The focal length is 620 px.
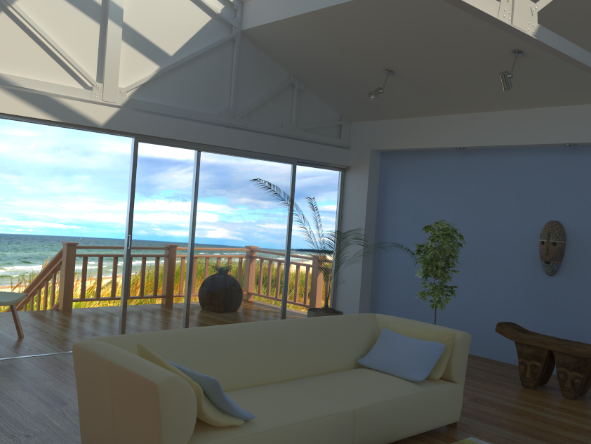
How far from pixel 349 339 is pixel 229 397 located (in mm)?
1448

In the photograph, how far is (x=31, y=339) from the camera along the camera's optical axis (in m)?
5.94

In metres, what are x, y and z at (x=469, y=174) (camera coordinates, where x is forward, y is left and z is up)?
(6.74, -1.89, 0.52)

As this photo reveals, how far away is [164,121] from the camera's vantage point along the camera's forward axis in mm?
5963

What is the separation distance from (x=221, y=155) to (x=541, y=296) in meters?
3.52

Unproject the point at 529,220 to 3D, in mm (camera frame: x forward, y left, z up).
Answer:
(6208, -2348, 18)

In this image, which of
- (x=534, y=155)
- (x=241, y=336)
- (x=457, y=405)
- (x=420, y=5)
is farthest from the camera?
(x=534, y=155)

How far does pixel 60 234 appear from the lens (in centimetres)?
1182

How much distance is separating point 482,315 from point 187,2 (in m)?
4.40

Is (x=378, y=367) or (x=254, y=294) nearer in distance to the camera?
(x=378, y=367)

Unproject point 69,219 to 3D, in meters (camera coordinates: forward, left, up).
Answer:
(11.88, 4.29, 0.05)

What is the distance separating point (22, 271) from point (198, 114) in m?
6.92

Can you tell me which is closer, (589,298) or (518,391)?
(518,391)

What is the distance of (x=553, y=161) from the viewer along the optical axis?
19.8 ft

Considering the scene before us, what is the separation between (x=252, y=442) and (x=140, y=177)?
3557mm

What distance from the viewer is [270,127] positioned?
22.7 ft

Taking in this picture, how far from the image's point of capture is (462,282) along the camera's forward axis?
674 cm

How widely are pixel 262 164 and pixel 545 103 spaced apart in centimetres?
297

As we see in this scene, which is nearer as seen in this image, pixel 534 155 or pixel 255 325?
pixel 255 325

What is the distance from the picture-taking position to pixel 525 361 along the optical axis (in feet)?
17.7

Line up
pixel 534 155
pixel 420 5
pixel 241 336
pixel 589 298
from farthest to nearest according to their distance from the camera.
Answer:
pixel 534 155 > pixel 589 298 > pixel 420 5 > pixel 241 336

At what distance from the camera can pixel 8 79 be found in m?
5.05

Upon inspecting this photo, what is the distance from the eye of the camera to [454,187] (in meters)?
6.87
